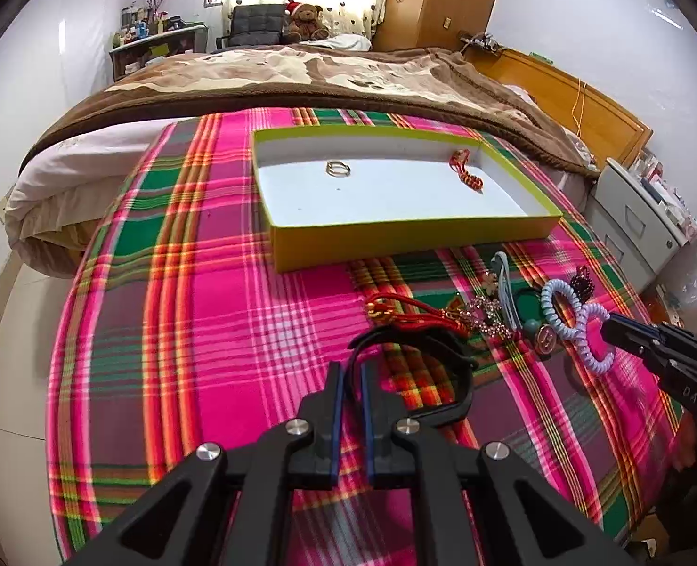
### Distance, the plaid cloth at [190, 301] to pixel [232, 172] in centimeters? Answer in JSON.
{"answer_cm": 14.1}

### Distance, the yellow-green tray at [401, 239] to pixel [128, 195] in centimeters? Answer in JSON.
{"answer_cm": 23.4}

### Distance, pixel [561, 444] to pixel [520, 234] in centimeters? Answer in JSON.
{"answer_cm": 18.2}

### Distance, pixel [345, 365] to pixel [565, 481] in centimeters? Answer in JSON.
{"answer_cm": 15.6}

